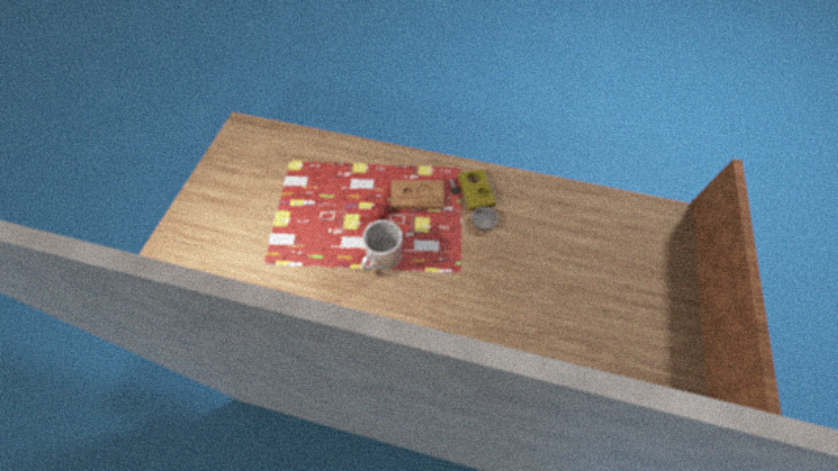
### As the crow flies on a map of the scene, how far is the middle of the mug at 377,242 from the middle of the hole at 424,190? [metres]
Around 0.20 meters

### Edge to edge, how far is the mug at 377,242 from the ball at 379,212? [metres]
Around 0.05 meters

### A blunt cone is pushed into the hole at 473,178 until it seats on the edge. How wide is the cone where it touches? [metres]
Around 0.04 meters

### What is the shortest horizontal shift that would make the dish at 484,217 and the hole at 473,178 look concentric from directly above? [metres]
Around 0.13 meters

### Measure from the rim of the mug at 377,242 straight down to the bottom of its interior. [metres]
Around 0.08 meters

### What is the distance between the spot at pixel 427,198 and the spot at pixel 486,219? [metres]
Around 0.16 meters

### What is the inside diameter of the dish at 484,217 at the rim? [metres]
Around 0.06 meters

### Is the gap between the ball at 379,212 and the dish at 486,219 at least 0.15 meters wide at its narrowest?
Yes

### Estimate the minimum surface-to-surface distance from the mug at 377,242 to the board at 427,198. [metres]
Around 0.09 meters

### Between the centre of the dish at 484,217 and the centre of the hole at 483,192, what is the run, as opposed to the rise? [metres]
Around 0.08 meters

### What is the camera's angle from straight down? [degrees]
Around 30°

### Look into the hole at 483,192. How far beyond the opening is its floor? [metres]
Around 0.01 meters

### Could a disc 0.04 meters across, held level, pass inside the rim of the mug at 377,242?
Yes

